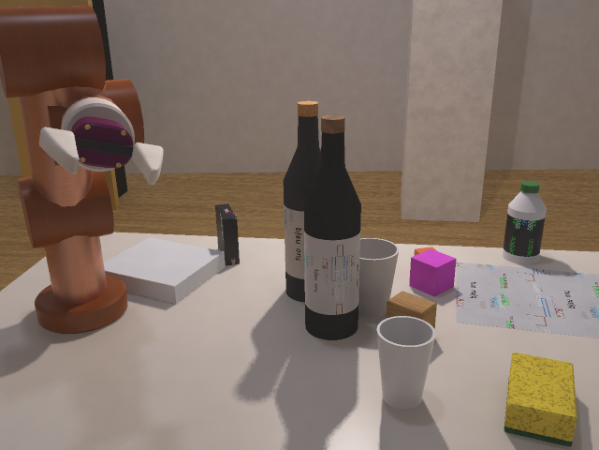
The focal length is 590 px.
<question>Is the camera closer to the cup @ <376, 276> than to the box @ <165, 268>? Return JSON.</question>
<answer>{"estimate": true}</answer>
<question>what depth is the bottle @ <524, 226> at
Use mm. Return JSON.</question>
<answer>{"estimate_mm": 999}</answer>
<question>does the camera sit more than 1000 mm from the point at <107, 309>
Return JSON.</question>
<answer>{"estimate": false}</answer>
